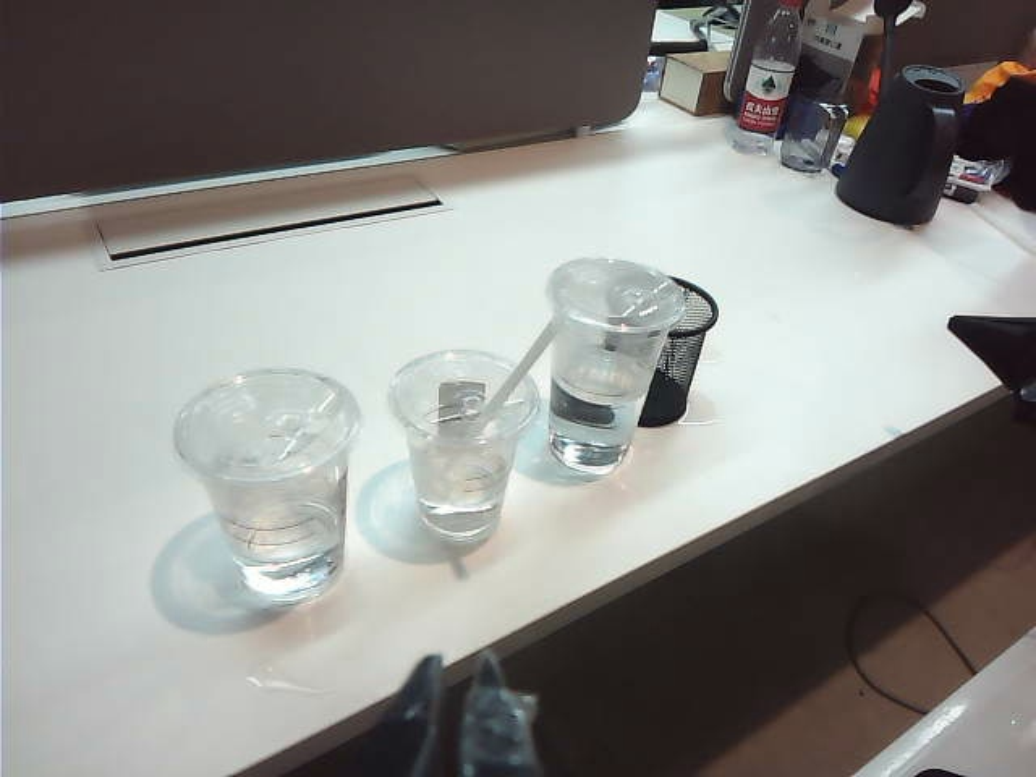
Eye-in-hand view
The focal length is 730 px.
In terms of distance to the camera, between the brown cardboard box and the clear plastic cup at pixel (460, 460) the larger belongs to the brown cardboard box.
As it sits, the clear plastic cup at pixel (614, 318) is 0.153 metres tall.
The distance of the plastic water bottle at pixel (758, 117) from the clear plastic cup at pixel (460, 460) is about 0.933 metres.
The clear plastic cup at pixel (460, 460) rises 0.119 metres from the tabletop.
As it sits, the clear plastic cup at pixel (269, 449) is 0.127 metres tall.
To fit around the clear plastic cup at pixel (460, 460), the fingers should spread 0.074 metres.
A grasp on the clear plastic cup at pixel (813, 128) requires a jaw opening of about 0.079 metres.
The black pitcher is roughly 0.117 metres across.
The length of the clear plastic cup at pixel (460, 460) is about 0.122 metres.
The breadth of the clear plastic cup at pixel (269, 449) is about 0.081 metres.
